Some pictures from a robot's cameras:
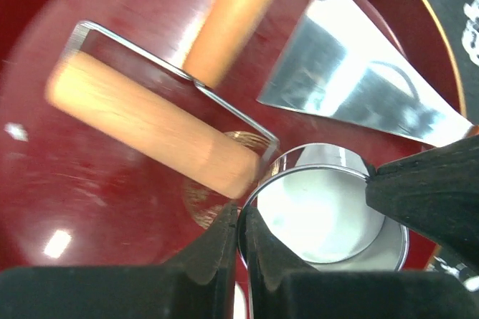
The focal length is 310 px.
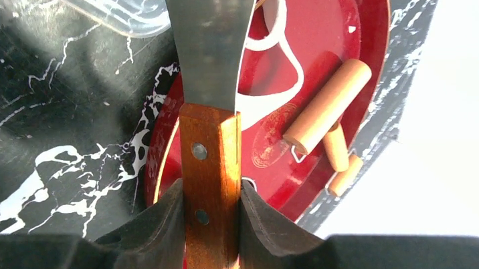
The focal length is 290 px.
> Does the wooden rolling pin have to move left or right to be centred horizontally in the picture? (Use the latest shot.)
left
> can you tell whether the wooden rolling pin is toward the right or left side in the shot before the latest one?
left
